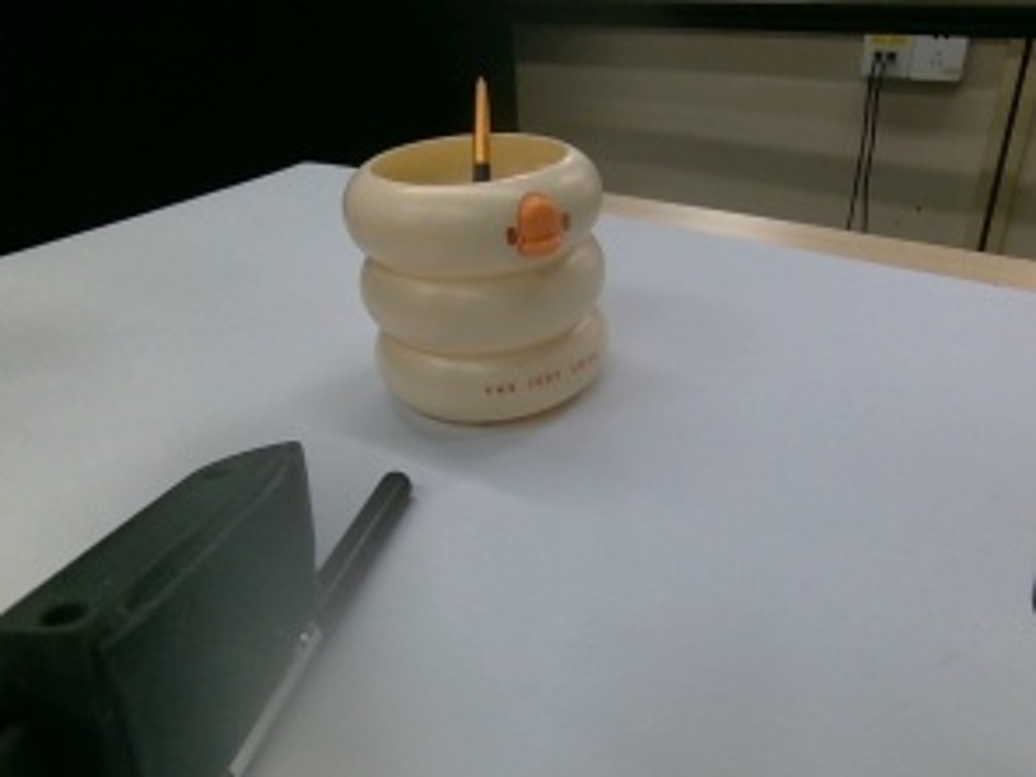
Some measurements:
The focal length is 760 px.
Q1. check: width of the cream ribbed holder < 50 millimeters?
A1. No

Q2. Estimate the distance between the camera and the cream ribbed holder. Tell me briefly.
A2. Depth: 272 millimeters.

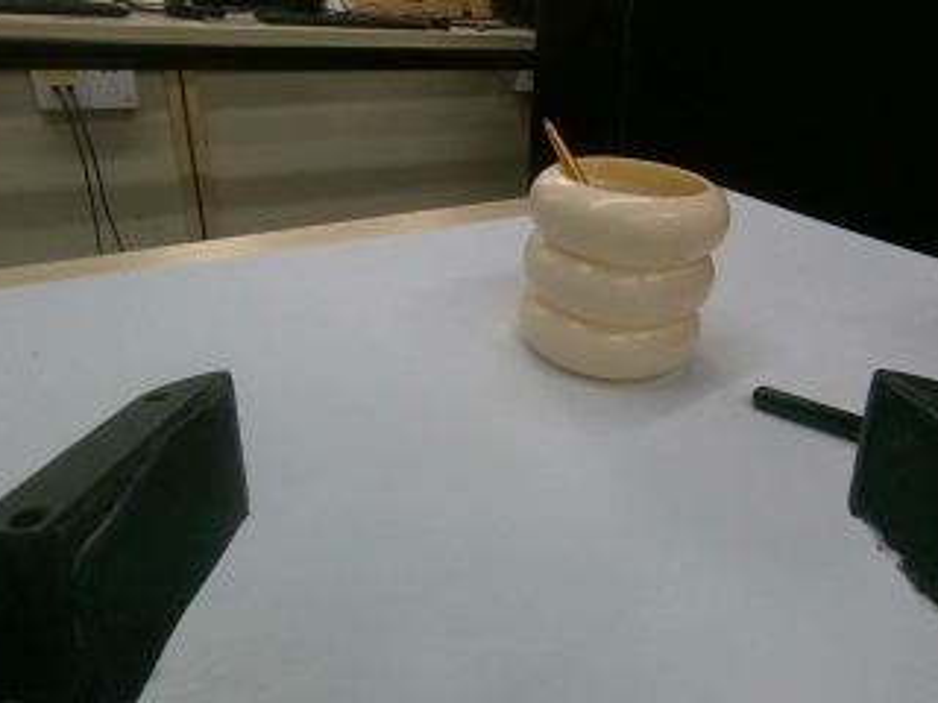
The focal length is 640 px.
Q3. Estimate the distance between the camera and the cream ribbed holder. Tell me briefly.
A3. Depth: 294 millimeters.

